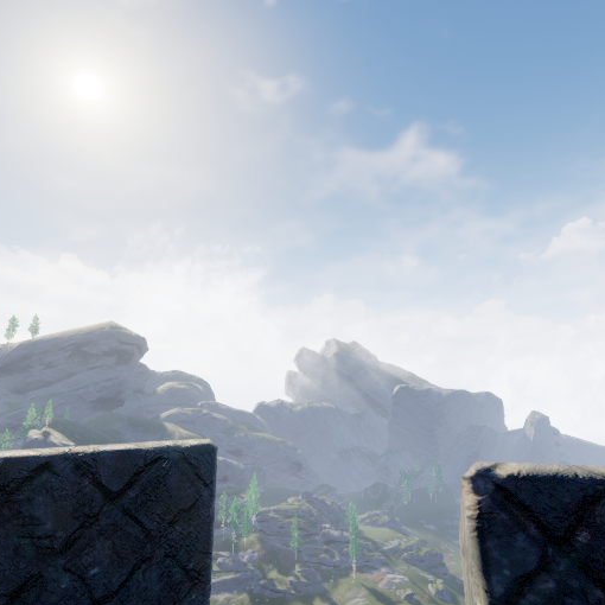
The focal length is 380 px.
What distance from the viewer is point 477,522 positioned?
41.9 inches

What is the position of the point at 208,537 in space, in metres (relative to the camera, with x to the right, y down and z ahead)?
(-0.41, 1.02, 1.70)

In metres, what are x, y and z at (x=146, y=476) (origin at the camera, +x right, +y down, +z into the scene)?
(-0.65, 0.73, 1.63)

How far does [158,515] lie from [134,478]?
0.60 ft

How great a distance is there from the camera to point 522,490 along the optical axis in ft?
3.38

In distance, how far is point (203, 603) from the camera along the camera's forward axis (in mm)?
1633

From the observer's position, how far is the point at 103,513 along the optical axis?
154cm

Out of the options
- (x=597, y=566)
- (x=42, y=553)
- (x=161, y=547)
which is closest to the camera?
(x=597, y=566)

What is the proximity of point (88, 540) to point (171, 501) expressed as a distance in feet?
1.02

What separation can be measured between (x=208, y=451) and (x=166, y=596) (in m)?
0.54

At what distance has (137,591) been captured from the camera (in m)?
1.54

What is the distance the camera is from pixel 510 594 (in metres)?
0.99

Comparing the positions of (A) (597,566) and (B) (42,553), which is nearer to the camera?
(A) (597,566)

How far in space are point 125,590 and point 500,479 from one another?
145cm

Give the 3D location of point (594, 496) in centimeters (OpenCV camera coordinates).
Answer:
(74, 49, 98)

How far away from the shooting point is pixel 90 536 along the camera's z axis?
1505 mm

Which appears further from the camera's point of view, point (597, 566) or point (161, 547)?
point (161, 547)

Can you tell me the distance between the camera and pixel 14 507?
142 cm

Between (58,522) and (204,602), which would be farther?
(204,602)

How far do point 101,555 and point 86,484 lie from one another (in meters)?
0.27

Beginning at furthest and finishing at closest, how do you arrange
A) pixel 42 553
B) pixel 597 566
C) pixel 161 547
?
pixel 161 547 > pixel 42 553 > pixel 597 566

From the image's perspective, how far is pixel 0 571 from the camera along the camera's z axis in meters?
1.37

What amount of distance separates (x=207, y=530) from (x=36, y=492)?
2.25 ft
